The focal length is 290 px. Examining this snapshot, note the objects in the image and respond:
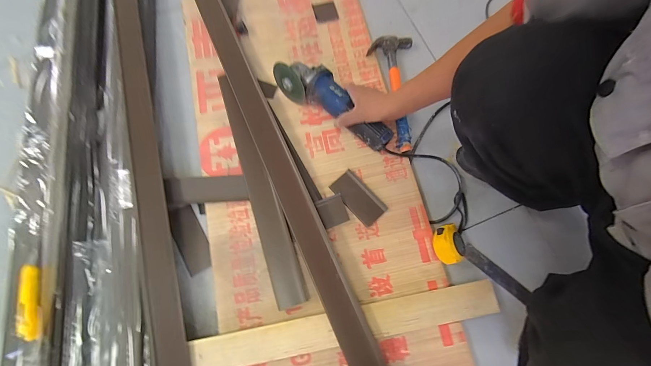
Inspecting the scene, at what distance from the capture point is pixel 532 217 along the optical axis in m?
0.576

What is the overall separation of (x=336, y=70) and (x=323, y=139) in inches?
7.27

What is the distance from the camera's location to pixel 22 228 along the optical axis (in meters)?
0.617

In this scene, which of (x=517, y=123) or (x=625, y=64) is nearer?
(x=625, y=64)

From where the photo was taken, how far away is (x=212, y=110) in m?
0.666

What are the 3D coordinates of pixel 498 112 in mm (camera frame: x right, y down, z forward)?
(178, -72, 294)

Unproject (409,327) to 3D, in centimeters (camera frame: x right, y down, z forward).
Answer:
(15.0, 25.8, 50.9)

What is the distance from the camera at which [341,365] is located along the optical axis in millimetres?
516

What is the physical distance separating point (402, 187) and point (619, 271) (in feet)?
1.148

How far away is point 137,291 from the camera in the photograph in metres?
0.539

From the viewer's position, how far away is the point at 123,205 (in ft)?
1.834

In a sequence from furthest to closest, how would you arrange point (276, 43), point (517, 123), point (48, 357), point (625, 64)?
1. point (276, 43)
2. point (48, 357)
3. point (517, 123)
4. point (625, 64)

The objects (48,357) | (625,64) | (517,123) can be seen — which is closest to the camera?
(625,64)

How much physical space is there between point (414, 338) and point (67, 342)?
0.630 meters

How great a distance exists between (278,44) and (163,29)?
0.329m

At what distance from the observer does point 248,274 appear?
561mm

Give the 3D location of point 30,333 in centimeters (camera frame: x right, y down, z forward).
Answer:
(-53.9, 27.6, 52.2)

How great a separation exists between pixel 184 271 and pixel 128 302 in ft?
0.340

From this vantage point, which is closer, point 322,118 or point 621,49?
point 621,49

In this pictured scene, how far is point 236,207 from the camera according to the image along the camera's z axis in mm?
597

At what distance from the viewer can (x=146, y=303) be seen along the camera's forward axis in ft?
1.757

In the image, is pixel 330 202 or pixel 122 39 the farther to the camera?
pixel 122 39

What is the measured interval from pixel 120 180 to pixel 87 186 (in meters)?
0.089
